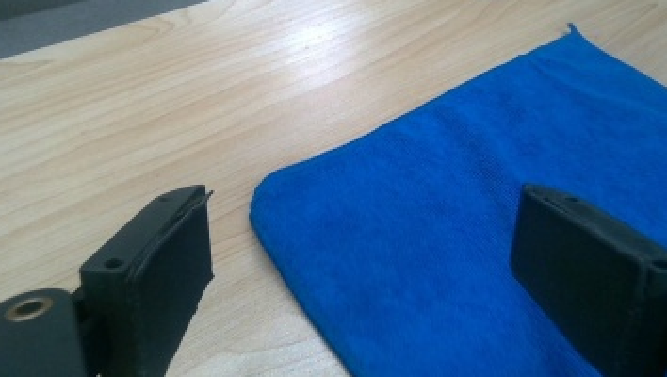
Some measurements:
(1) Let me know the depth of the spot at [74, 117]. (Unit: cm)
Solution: I'd say 23 centimeters.
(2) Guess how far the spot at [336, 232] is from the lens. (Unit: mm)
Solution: About 199 millimeters from the camera.
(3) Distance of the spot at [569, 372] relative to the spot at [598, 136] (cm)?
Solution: Straight line: 15 centimeters.
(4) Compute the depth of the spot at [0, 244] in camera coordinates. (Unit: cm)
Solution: Somewhere near 18 centimeters.
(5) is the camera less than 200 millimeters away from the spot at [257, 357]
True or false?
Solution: true
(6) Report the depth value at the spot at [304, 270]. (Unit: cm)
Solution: I'd estimate 19 centimeters.
